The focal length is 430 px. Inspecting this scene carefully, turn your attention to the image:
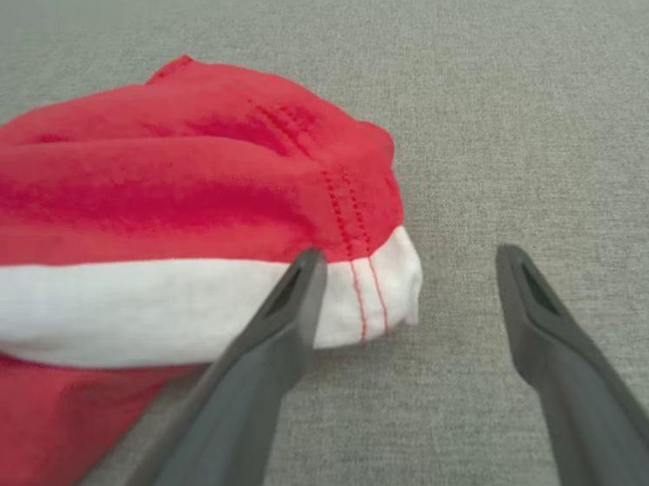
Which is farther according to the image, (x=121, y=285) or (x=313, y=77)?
(x=313, y=77)

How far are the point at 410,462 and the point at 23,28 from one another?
33.3cm

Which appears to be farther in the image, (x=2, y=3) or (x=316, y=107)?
(x=2, y=3)

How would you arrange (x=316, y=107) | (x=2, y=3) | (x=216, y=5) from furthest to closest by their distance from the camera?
(x=2, y=3)
(x=216, y=5)
(x=316, y=107)

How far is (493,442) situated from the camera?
0.378 ft

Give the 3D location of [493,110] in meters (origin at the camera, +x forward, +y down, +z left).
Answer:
(0.185, -0.062, -0.078)

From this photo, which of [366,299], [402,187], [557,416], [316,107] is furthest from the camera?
[402,187]

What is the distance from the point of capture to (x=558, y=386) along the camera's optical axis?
2.70 inches

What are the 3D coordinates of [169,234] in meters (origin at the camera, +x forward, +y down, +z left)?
(0.117, -0.002, 0.039)

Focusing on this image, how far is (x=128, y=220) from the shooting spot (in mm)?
118

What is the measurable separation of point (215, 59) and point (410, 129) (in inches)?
4.56

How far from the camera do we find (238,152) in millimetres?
119

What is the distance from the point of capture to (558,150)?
16.6 centimetres

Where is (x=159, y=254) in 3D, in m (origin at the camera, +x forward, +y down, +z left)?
(0.112, 0.003, 0.040)

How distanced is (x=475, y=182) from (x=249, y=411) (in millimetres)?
127

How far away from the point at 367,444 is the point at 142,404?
0.212 feet

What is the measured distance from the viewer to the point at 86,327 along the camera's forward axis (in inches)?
4.19

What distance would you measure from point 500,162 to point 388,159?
0.069 metres

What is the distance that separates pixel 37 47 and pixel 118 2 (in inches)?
2.44

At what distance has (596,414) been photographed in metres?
0.060

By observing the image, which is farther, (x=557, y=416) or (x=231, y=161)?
(x=231, y=161)

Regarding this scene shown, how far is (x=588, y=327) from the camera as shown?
0.411 ft

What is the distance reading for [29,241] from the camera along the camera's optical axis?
0.371 feet
